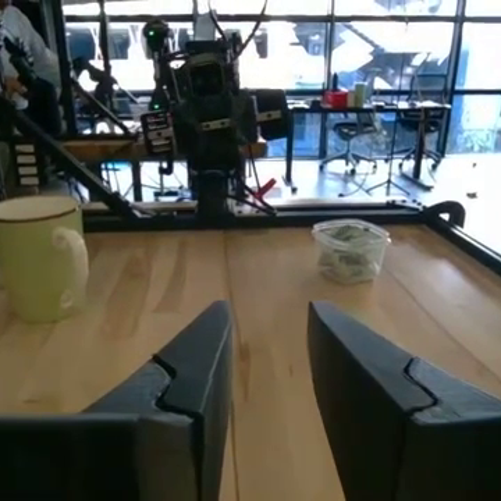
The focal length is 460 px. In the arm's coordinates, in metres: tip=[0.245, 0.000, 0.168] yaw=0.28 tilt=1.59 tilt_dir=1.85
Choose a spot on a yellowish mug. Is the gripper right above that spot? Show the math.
Yellowish mug: at (34, 223)
Where the gripper would land: below the picture
Error right in the picture: about -0.205 m
Error up in the picture: about 0.320 m
Picture right, in the arm's axes = (cos(yaw), sin(yaw)) = (cos(0.28), sin(0.28)) = (0.961, 0.276)
Picture up, in the arm's axes = (-sin(yaw), cos(yaw)) = (-0.276, 0.961)
Move = error right * picture right + error up * picture up = -0.205 * (0.961, 0.276) + 0.320 * (-0.276, 0.961) = (-0.285, 0.251) m
New position = tip + move = (0.245, 0.000) + (-0.285, 0.251) = (-0.040, 0.251) m
Length of the move = sqrt((-0.285)^2 + 0.251^2) = 0.380 m
Lined up (within 0.02 m)? 0.380 >= 0.02, so no
